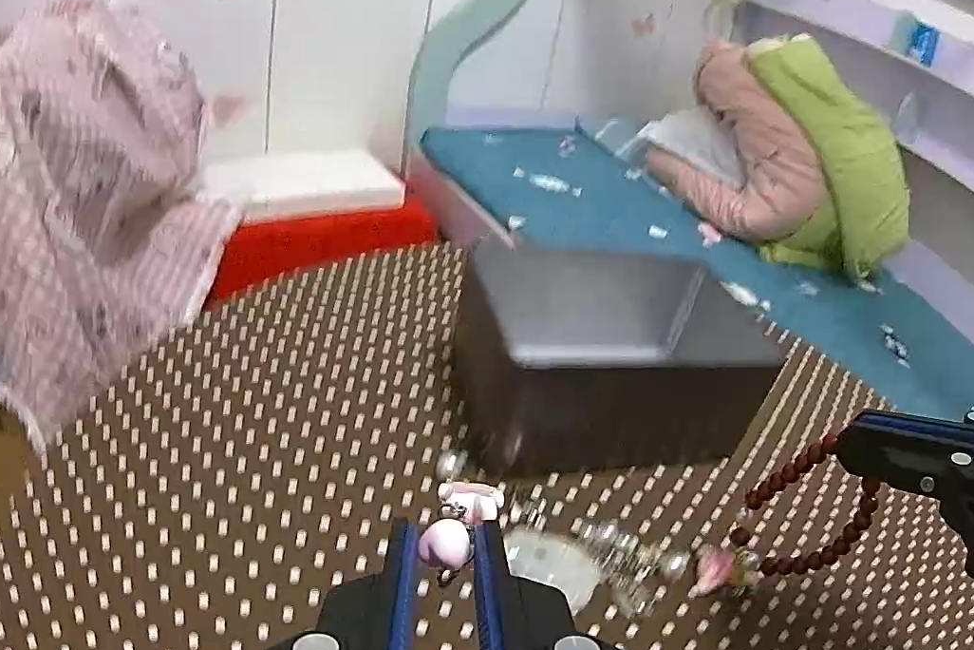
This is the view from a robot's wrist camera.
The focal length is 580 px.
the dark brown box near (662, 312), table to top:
7 cm
